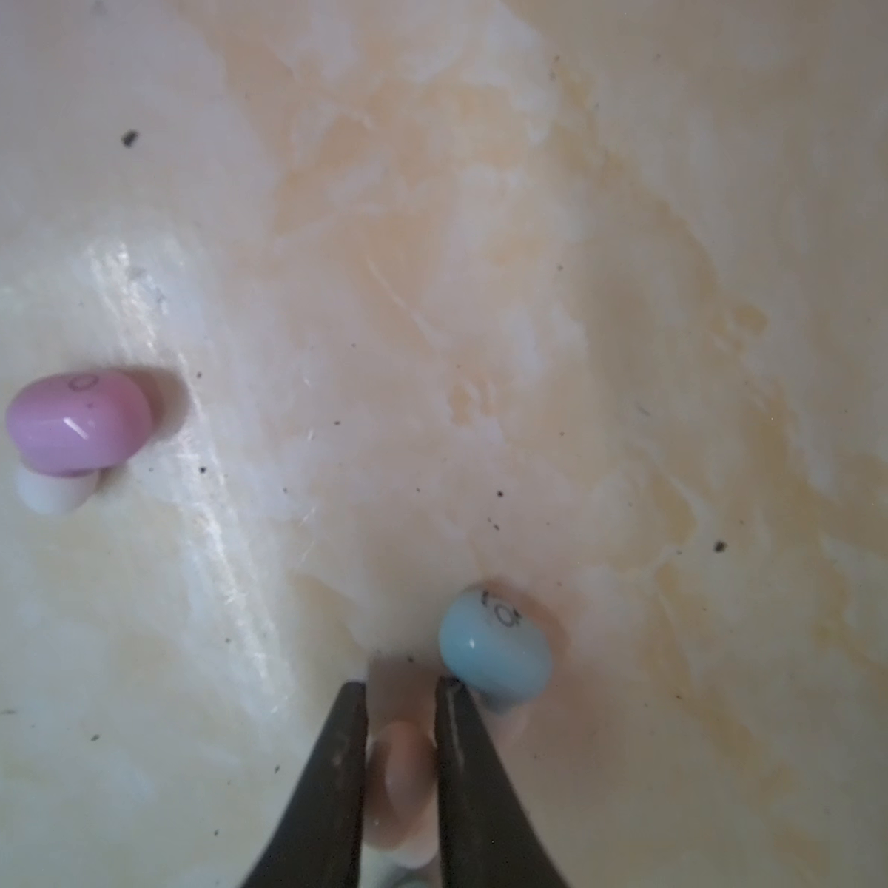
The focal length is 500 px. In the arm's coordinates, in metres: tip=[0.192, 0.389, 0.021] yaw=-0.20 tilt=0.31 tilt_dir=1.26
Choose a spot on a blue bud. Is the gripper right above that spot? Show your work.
Blue bud: at (496, 641)
Going straight down, the gripper lands at: (399, 705)
Error right in the image ≈ 0.017 m
Error up in the image ≈ 0.016 m
Image right, in the arm's axes = (cos(yaw), sin(yaw)) = (cos(-0.20), sin(-0.20)) = (0.980, -0.199)
Image up, in the arm's axes = (-sin(yaw), cos(yaw)) = (0.199, 0.980)
Move = error right × image right + error up × image up = 0.017 × (0.980, -0.199) + 0.016 × (0.199, 0.980) = (0.020, 0.012) m
Goal = tip + move = (0.192, 0.389) + (0.020, 0.012) = (0.212, 0.401) m
Distance to move = √(0.020² + 0.012²) = 0.023 m
Lined up (within 0.02 m)? 0.023 ≥ 0.02, so no
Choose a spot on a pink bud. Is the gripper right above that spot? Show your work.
Pink bud: at (401, 769)
Going straight down, the gripper lands at: (399, 705)
Error right in the image ≈ 0.000 m
Error up in the image ≈ -0.006 m
Image right, in the arm's axes = (cos(yaw), sin(yaw)) = (cos(-0.20), sin(-0.20)) = (0.980, -0.199)
Image up, in the arm's axes = (-sin(yaw), cos(yaw)) = (0.199, 0.980)
Move = error right × image right + error up × image up = 0.000 × (0.980, -0.199) + (-0.006) × (0.199, 0.980) = (-0.001, -0.006) m
Goal = tip + move = (0.192, 0.389) + (-0.001, -0.006) = (0.191, 0.383) m
Distance to move = √((-0.001)² + (-0.006)²) = 0.006 m
Lined up (within 0.02 m)? 0.006 < 0.02, so yes
